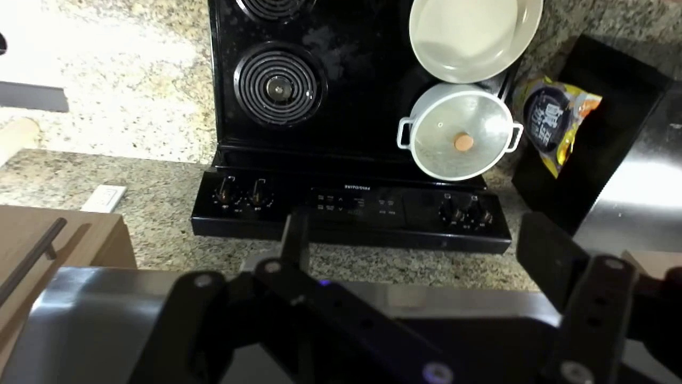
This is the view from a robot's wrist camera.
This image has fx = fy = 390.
> I want to know how far pixel [411, 87] is from the camera. Reply in plain English.
The depth of pixel [411, 87] is 100.6 centimeters.
> i need the depth for pixel [43, 319]
Reply in plain English.
The camera is separated from pixel [43, 319] by 26.1 centimeters.
> How far away does pixel [10, 29] sit from the point where this was shot? Reply in plain English.
The range from the camera to pixel [10, 29] is 93.4 centimeters.
> How far back from the lens is pixel [256, 45]? Reply in plain English.
In camera coordinates, pixel [256, 45] has a depth of 92.6 centimeters.
> please estimate depth for pixel [160, 224]
Reply in plain English.
Pixel [160, 224] is at a depth of 94.4 centimeters.
> Need depth of pixel [193, 104] from the camera. Reply in plain English.
The camera sees pixel [193, 104] at a depth of 106.3 centimeters.
> If you stretched a string from pixel [193, 104] straight to pixel [256, 45], how long would it be? Reply in plain English.
Pixel [193, 104] and pixel [256, 45] sit about 26.6 centimeters from each other.
> I'd like to know the distance between pixel [411, 87] and pixel [43, 319]. Reply in plain English.
Between pixel [411, 87] and pixel [43, 319], the distance is 90.7 centimeters.
